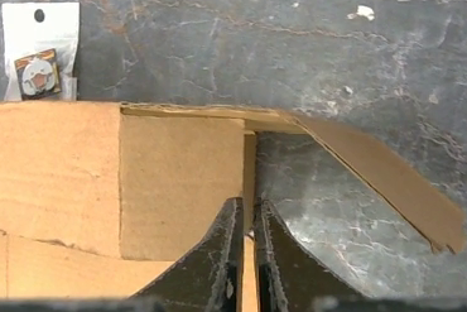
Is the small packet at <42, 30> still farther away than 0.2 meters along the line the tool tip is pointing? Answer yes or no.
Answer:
no
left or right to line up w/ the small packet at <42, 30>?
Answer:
That's left.
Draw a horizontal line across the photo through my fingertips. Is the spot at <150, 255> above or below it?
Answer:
In the photo, the spot at <150, 255> is below the fingertips.
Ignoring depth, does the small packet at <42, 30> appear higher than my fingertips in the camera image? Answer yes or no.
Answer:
Yes.
